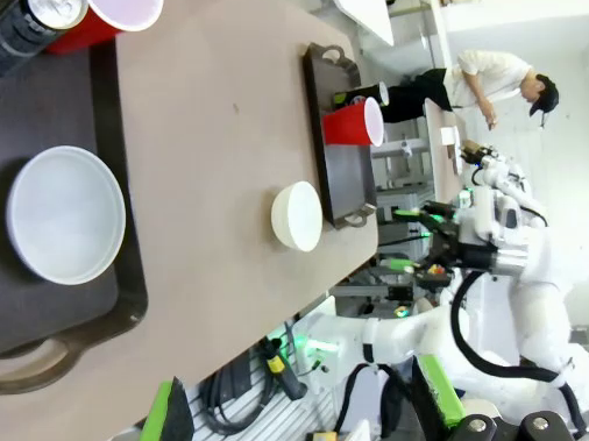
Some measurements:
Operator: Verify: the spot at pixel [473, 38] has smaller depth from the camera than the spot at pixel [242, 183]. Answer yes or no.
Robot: No.
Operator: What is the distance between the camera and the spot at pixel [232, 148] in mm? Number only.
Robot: 619
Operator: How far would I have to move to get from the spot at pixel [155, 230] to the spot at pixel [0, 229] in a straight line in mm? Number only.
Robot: 197
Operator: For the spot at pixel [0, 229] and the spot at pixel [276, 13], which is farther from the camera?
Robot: spot at pixel [276, 13]
